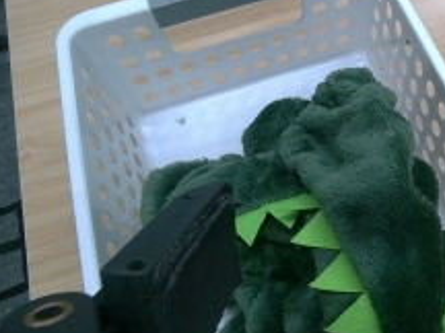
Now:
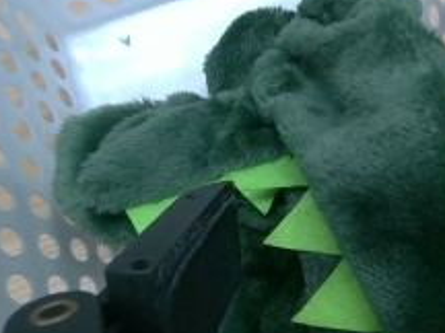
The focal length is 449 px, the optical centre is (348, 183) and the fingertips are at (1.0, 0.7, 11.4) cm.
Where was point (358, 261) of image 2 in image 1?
[350, 246]
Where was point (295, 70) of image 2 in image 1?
[310, 138]
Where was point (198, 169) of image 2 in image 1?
[245, 201]
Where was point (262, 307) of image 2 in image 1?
[285, 297]
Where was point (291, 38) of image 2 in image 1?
[308, 117]
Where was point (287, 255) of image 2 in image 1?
[302, 262]
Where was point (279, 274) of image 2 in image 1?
[296, 277]
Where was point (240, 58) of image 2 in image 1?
[269, 132]
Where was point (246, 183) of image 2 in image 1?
[276, 209]
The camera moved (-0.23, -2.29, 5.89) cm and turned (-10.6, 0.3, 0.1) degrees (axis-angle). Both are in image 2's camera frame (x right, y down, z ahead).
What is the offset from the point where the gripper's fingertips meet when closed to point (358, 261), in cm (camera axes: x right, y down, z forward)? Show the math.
Same point in image 1: (350, 246)
Lens distortion: small
With the camera's turn undone = (350, 246) rotated by (10.6, -0.3, -0.1) degrees = (348, 163)
Shift in y = 163 - 261 = -98 px
Pixels from centre = 163 - 183 = -20 px
Depth = (focal length * move down - pixels from centre * move ahead) / shift = (449 * (-2.29) - (-20) * 5.89) / (-98) = (-1028.21 - (-117.8)) / (-98) = -910.41 / (-98) = 9.3 cm
Right of the camera = (x - centre x) * depth / focal length = (358 - 348) * 9.3 / 449 = 0.2 cm
Down from the camera = (y - centre y) * depth / focal length = (261 - 183) * 9.3 / 449 = 1.6 cm
Offset = (right, down, depth) - fingertips = (0.2, 1.6, 9.3) - (1.0, 0.7, 11.4) = (-0.8, 0.9, -2.1) cm
Would closing now pinch that exact spot? yes
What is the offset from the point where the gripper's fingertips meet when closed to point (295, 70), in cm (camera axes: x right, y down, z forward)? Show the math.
Same point in image 1: (310, 138)
Lens distortion: small
With the camera's turn undone = (310, 138) rotated by (10.6, -0.3, -0.1) degrees = (306, 52)
Shift in y = 52 - 70 = -18 px
Pixels from centre = 52 - 183 = -131 px
Depth = (focal length * move down - pixels from centre * move ahead) / shift = (449 * (-2.29) - (-131) * 5.89) / (-18) = (-1028.21 - (-771.59)) / (-18) = -256.62 / (-18) = 14.3 cm
Right of the camera = (x - centre x) * depth / focal length = (295 - 348) * 14.3 / 449 = -1.7 cm
Down from the camera = (y - centre y) * depth / focal length = (70 - 183) * 14.3 / 449 = -3.6 cm
Offset = (right, down, depth) - fingertips = (-1.7, -3.6, 14.3) - (1.0, 0.7, 11.4) = (-2.7, -4.3, 2.9) cm
Would closing now pinch that exact spot? no
